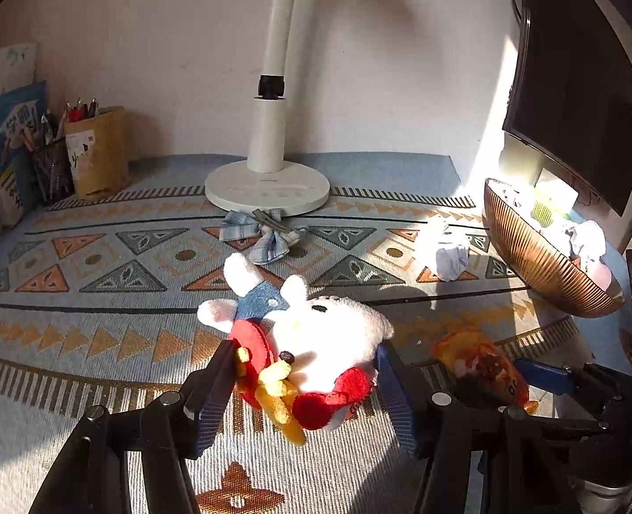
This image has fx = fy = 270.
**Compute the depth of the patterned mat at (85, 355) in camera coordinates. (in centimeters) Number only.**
12.2

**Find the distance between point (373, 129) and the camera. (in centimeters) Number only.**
40.3

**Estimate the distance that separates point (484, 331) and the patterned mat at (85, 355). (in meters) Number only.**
0.305

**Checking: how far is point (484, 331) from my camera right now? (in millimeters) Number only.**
193

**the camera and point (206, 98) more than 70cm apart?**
No

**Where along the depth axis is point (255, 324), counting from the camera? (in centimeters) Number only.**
10.5

